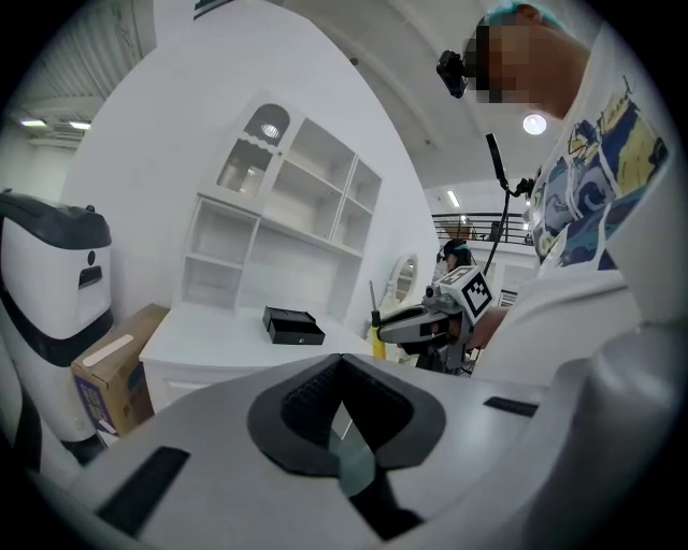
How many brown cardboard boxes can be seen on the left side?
There is one brown cardboard box.
depth of the spot at pixel (469,214)
I need it in inches.
140.0
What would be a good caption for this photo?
A person works with a hand-held gripper beside a white desk with built-in shelves.
So how far away from us is the box near (292,323) in this picture (inches)?
29.3
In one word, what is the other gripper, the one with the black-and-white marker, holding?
Screwdriver
What is the Euclidean distance between the spot at pixel (224,341) and the box near (292,323) (inches)?
12.7
